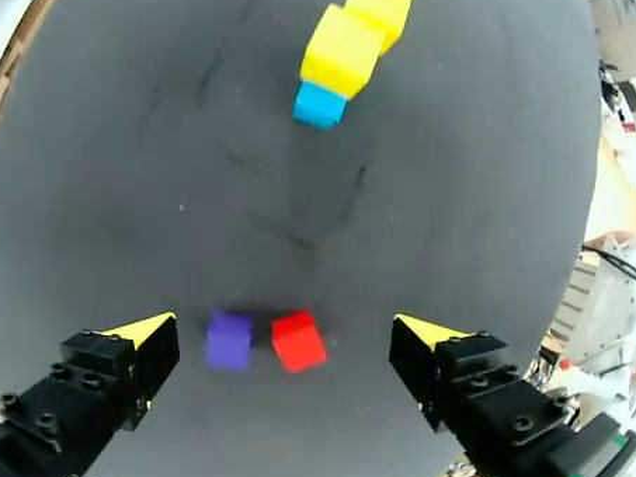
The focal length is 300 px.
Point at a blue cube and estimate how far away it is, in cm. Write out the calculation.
Pixel: (318, 105)
Opposite edges: (297, 98), (342, 114)
Size in the image = sqrt((342 - 297)^2 + (114 - 98)^2) = 48 px
Actual size: about 3.0 cm
Distance from the camera = focal length * actual size / size in the image = 300 * 3.0 / 48 = 18.8 cm
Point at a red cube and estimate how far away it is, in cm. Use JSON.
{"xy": [299, 345], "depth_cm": 18.6}
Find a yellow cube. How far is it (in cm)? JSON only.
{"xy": [343, 54], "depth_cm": 11.4}
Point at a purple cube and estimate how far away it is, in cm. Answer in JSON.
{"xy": [230, 330], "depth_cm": 19.1}
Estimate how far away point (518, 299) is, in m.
0.227
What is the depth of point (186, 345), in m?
0.212
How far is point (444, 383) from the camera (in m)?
0.060
